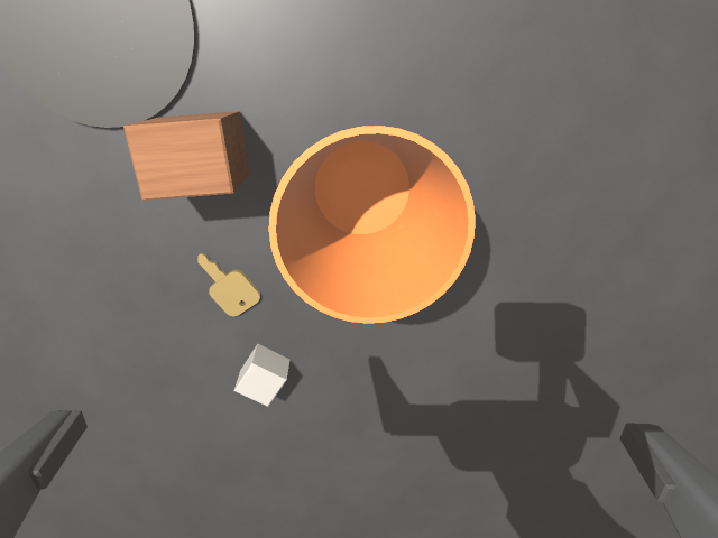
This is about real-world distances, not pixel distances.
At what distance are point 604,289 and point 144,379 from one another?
320 mm

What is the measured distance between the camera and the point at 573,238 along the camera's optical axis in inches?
11.70

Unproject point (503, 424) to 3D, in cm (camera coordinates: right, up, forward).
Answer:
(10.9, -11.8, 35.3)

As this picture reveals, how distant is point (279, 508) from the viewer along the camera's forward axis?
37.5 cm

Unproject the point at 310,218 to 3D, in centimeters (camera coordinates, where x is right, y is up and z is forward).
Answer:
(-2.7, 2.8, 25.5)

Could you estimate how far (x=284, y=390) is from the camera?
1.088ft

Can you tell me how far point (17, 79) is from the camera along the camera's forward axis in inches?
9.56

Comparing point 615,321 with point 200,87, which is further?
point 615,321

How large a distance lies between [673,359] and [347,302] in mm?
265

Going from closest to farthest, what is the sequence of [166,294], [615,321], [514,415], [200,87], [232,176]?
[232,176] < [200,87] < [166,294] < [615,321] < [514,415]

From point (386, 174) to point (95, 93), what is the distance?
0.532ft

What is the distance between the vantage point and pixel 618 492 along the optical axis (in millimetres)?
387

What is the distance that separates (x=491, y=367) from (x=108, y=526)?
32.9 centimetres

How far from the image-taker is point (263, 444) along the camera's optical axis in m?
0.349

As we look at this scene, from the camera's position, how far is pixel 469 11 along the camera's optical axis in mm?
245

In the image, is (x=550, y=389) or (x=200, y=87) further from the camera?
(x=550, y=389)

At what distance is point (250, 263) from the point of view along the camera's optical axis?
0.962ft
